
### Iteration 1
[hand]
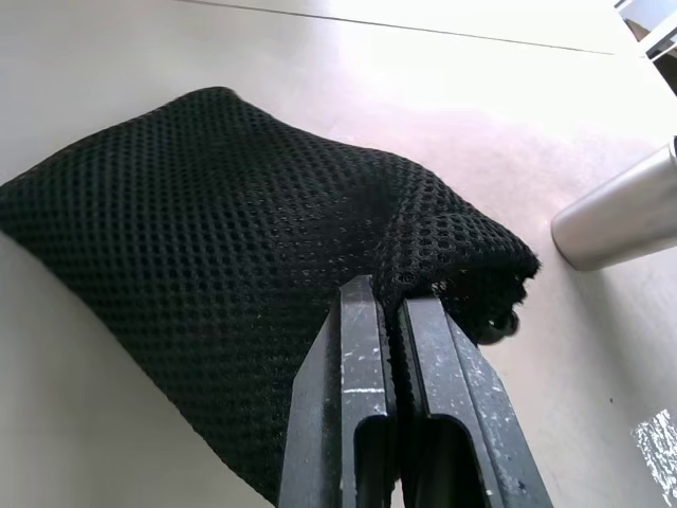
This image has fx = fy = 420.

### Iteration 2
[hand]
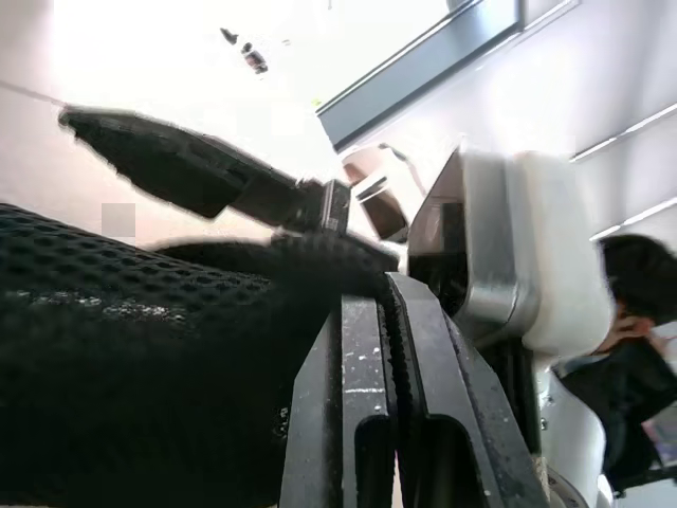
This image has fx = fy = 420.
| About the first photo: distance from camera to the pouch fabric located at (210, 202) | 125 millimetres |
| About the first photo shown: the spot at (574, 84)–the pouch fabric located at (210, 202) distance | 396 millimetres |
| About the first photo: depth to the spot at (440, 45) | 307 millimetres |
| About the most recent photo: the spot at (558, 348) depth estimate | 99 millimetres |
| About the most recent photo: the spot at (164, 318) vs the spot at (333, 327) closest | the spot at (333, 327) |
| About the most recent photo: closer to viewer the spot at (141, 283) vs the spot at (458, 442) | the spot at (458, 442) |
